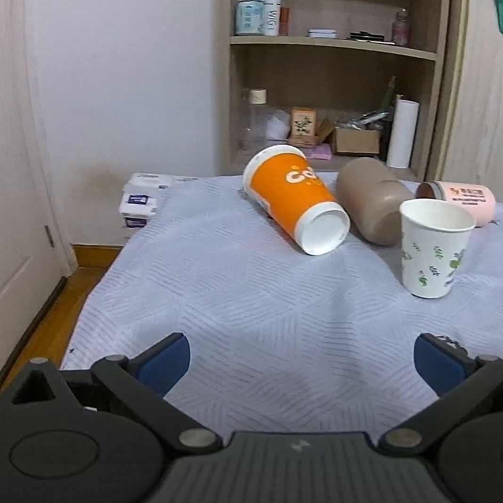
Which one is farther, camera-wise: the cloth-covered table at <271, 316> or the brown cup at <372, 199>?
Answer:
The brown cup is further.
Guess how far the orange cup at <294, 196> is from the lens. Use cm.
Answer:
Approximately 36.6 centimeters.
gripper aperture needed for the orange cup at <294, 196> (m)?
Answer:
Roughly 0.069 meters.
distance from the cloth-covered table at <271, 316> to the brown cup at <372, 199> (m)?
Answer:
Roughly 0.167 meters.
